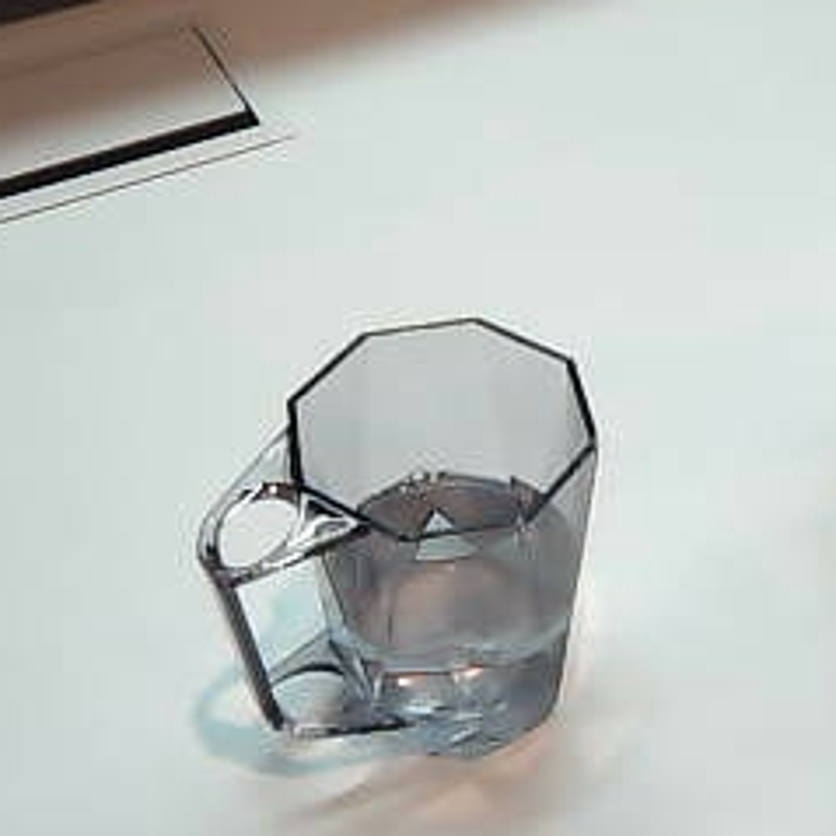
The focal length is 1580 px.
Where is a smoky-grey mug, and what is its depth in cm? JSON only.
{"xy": [435, 540], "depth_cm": 37.6}
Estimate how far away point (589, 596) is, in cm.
48.9
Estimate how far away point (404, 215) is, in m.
0.635
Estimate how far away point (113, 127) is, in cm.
68.9
